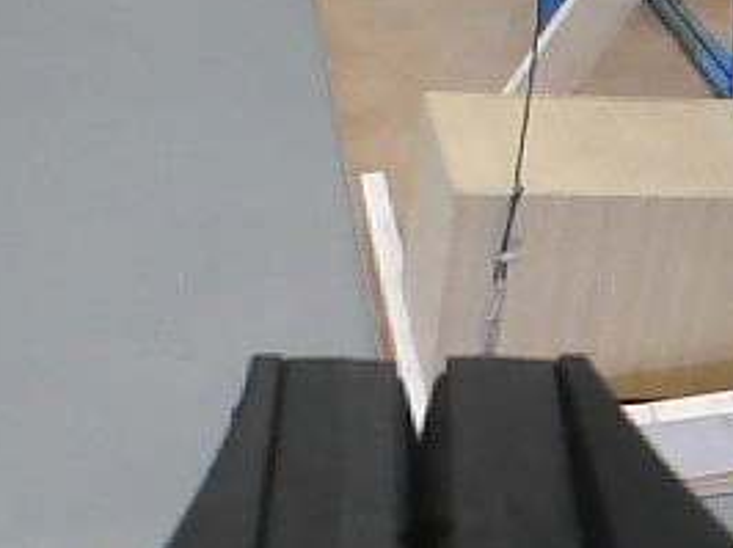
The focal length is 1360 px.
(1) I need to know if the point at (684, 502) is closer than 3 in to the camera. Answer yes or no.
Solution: no
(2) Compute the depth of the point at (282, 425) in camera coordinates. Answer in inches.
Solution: approx. 4.6 in
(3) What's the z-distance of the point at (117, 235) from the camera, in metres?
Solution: approx. 1.901 m
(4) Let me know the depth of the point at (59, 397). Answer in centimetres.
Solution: approx. 161.7 cm
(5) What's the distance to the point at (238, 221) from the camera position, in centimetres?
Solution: approx. 190.3 cm
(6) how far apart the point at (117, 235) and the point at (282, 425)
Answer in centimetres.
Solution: approx. 181.7 cm
